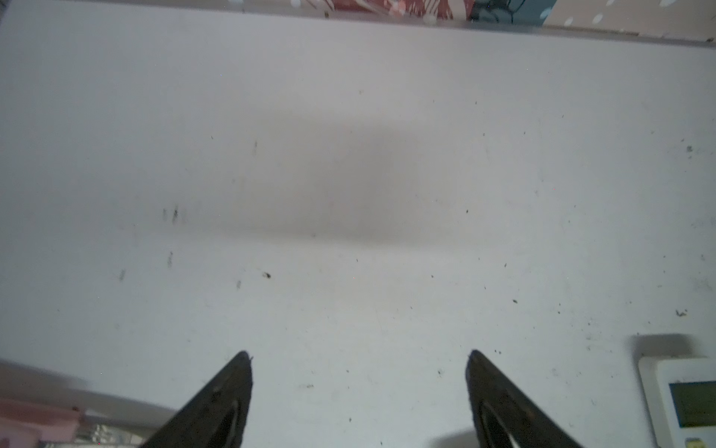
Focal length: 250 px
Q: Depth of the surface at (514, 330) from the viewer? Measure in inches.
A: ~8.1 in
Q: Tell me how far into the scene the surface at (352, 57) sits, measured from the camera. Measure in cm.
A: ~26.4 cm
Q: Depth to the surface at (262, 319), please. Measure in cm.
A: ~20.5 cm
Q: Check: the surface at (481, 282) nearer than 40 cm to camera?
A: yes
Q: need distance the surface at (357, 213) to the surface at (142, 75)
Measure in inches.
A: ~10.1 in
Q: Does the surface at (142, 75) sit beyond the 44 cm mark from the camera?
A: no
